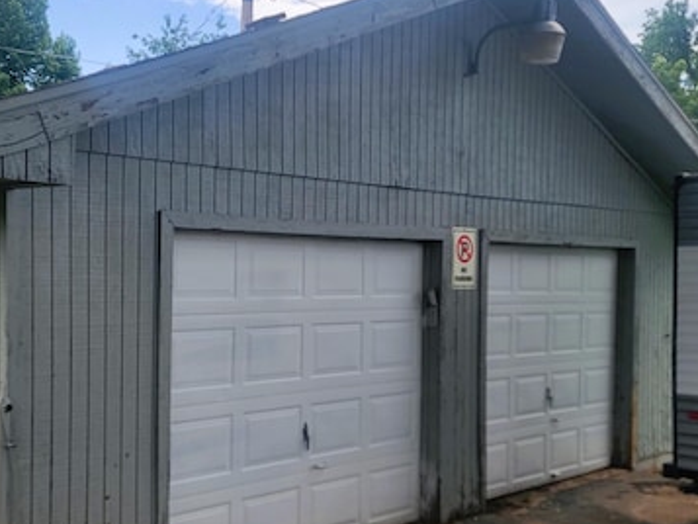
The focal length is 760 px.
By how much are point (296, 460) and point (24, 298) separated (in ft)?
7.05

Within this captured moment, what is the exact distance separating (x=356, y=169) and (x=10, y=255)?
7.98 ft

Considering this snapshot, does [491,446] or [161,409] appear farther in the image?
[491,446]

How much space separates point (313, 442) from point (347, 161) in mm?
1832

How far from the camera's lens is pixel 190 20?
26.6 m

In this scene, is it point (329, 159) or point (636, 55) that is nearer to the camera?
point (329, 159)

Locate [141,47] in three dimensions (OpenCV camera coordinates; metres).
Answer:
(-7.47, -7.73, 26.72)

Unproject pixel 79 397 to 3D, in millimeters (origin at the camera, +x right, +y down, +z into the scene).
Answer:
(-1318, 666, 3566)

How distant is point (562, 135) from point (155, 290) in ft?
13.8

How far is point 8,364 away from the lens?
329 centimetres

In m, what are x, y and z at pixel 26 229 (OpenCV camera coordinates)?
(-1.48, -0.15, 3.33)

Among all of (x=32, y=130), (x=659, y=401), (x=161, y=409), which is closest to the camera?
(x=32, y=130)

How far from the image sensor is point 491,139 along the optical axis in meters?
6.11

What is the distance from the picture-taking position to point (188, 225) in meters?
4.04

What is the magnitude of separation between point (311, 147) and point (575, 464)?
419 cm

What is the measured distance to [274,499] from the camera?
466 cm

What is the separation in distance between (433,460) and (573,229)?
2.55 metres

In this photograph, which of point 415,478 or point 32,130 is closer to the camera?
point 32,130

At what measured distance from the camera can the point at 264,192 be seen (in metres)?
4.47

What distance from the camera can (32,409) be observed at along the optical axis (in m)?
3.38

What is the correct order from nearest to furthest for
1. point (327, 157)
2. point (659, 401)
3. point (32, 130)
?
point (32, 130) → point (327, 157) → point (659, 401)

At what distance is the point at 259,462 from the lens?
457cm

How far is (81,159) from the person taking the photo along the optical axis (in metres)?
3.54
